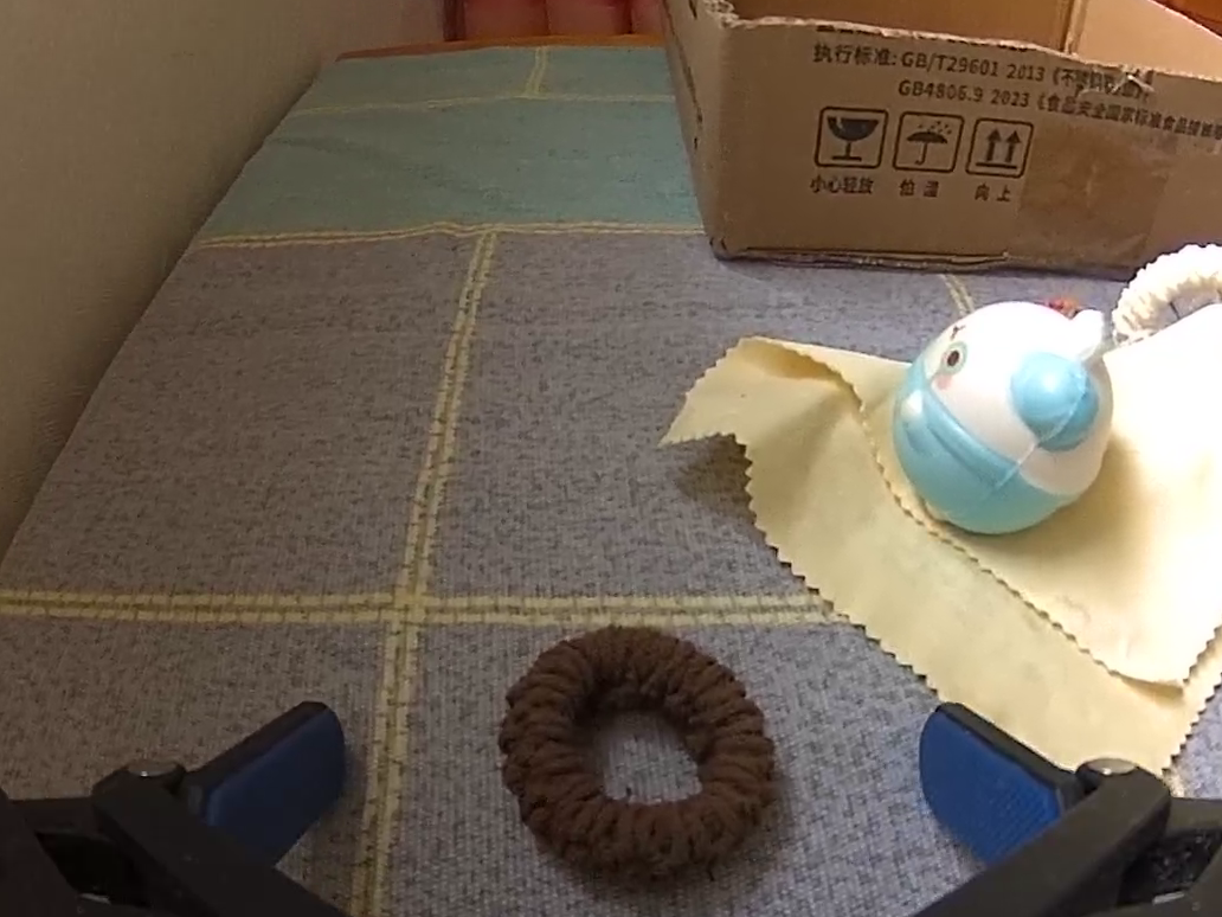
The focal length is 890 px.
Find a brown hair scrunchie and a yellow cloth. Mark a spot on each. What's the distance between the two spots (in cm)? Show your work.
Brown hair scrunchie: at (599, 672), depth ≈ 14.6 cm
Yellow cloth: at (823, 501), depth ≈ 18.5 cm
Difference in the image plane ≈ 5.4 cm
Depth difference = 18.5 − 14.6 = 3.9 cm
Distance = √(difference in the image plane² + depth difference²) = √(5.4² + 3.9²) = 6.7 cm
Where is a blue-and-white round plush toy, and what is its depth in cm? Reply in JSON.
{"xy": [1001, 410], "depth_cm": 15.5}
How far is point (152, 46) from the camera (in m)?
0.252
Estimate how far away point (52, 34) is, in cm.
19.3
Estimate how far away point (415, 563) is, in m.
0.179
